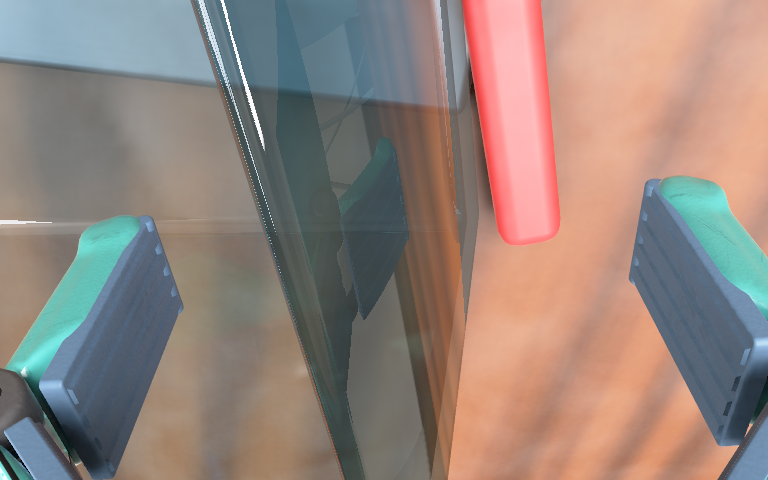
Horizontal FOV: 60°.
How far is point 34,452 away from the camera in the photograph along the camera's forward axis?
8.7 cm

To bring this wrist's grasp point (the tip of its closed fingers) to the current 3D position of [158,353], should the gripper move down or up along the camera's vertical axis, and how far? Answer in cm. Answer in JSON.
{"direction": "down", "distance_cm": 2.1}

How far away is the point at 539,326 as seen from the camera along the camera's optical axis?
0.924 ft

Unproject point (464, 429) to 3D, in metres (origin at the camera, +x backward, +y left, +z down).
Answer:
(-0.322, -0.039, 0.092)

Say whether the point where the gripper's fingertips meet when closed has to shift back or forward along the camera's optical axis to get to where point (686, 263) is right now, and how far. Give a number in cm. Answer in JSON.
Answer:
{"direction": "back", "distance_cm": 2.6}

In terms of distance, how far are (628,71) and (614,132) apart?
0.86 inches

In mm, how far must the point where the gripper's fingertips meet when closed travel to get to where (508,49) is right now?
82

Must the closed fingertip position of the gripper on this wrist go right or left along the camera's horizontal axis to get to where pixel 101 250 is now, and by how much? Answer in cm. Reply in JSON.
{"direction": "left", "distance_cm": 5.4}

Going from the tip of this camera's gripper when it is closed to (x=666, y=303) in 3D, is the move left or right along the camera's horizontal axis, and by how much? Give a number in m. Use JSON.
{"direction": "right", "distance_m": 0.048}

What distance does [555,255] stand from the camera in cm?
25.9

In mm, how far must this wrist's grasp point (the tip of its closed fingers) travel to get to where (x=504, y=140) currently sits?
84

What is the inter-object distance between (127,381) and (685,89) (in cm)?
19.2

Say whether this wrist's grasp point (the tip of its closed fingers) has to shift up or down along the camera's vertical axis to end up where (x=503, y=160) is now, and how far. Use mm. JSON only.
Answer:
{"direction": "up", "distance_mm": 26}

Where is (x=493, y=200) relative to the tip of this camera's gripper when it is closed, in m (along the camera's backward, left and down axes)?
(-0.089, -0.034, -0.014)

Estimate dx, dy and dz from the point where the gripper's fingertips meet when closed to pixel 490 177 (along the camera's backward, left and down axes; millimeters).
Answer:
(-83, -32, -22)

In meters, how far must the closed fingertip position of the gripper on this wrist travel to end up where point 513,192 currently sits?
0.091

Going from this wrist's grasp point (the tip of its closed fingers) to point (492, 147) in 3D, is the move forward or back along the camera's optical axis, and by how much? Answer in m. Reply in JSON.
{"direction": "forward", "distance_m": 0.073}

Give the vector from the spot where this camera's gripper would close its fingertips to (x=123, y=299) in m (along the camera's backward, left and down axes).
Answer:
(0.021, 0.048, 0.009)

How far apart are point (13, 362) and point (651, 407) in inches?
11.24

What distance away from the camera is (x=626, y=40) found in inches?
8.24
